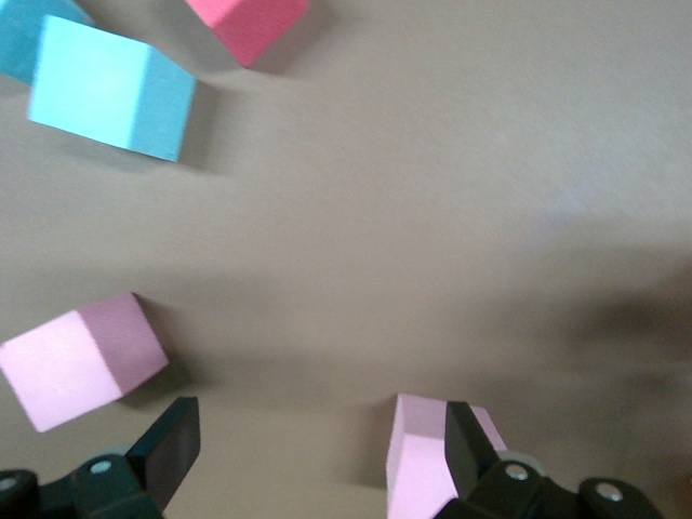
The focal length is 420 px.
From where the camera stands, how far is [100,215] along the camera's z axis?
0.983 feet

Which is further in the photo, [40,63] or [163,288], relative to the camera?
[163,288]

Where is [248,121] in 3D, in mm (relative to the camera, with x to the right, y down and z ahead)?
(-69, -97, 286)

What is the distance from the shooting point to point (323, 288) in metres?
0.29

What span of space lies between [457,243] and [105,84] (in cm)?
23.3

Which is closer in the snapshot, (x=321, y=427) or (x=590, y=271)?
(x=590, y=271)

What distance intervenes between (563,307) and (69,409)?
32.7 centimetres

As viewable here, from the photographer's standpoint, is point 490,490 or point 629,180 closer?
point 490,490

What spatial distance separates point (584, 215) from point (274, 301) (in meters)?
0.22

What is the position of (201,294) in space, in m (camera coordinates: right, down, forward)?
(-0.106, 0.022, 0.301)

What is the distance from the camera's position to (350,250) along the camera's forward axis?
0.953 feet

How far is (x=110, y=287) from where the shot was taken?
1.002 ft

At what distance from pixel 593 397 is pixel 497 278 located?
0.358ft

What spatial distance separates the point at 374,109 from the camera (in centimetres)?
27.9

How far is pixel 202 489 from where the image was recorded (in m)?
0.32

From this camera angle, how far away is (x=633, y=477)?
296 millimetres

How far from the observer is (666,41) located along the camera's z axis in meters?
0.26

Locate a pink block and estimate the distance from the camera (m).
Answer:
[423, 465], 0.244 m
